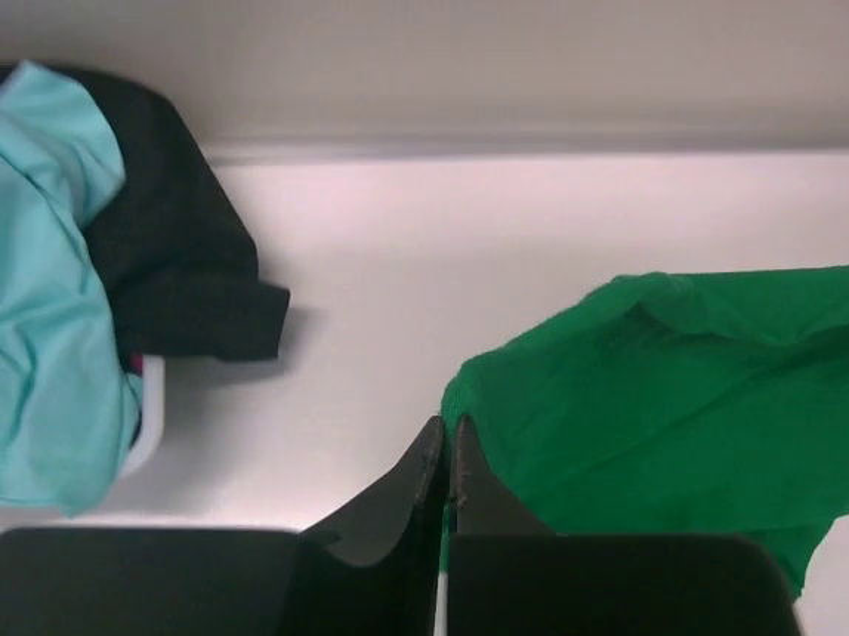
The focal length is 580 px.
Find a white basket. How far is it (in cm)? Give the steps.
Location: (148, 425)
Opposite edges: (137, 471), (159, 358)
Size in the image = √((159 − 137)² + (471 − 358)²) = 115 px
True size ≈ 8.2 cm
Depth = focal length × true size ÷ size in the image = 580 × 8.2 ÷ 115 = 41.4 cm
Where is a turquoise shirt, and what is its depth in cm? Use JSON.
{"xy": [51, 340], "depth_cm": 39.1}
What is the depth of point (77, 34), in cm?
47.7
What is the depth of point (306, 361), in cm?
54.2
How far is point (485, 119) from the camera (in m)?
0.635
